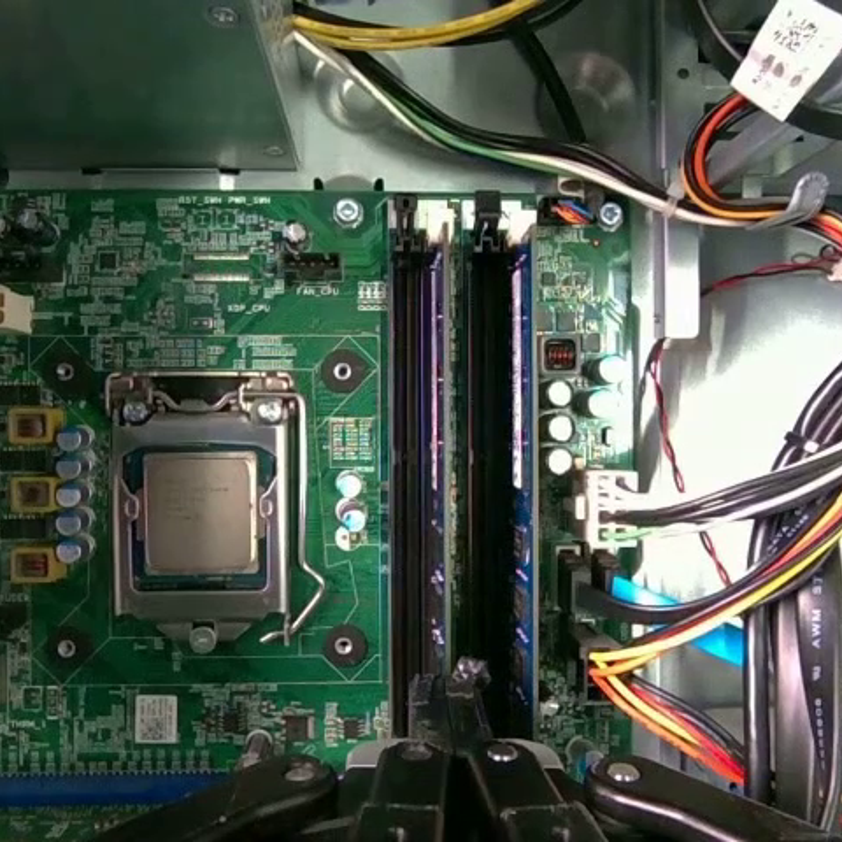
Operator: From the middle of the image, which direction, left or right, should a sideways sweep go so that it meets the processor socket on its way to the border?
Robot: left
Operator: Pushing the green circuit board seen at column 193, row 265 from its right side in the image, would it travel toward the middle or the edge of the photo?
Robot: the edge
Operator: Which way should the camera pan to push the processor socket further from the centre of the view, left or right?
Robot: right
